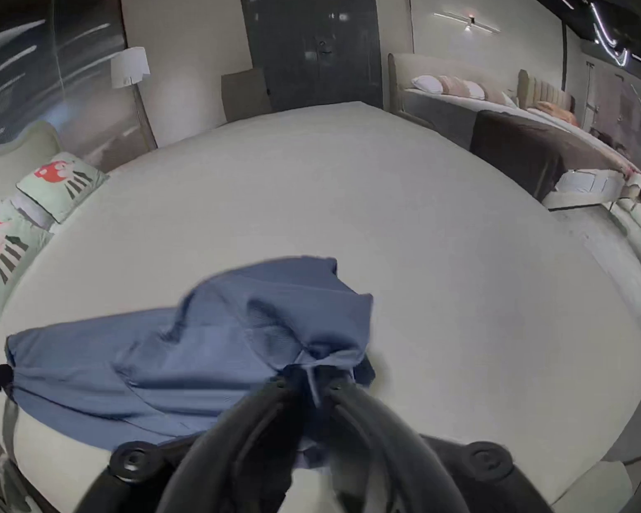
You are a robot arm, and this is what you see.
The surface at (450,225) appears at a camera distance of 10.7 inches.
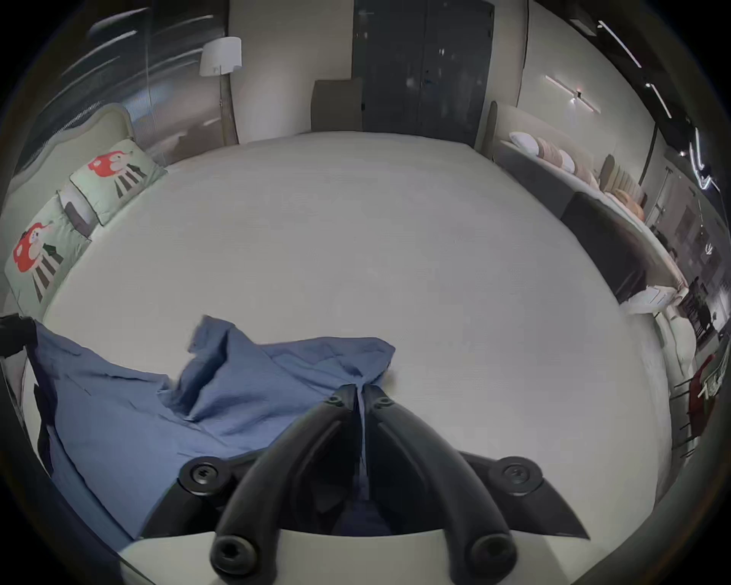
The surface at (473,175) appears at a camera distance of 18.3 inches.
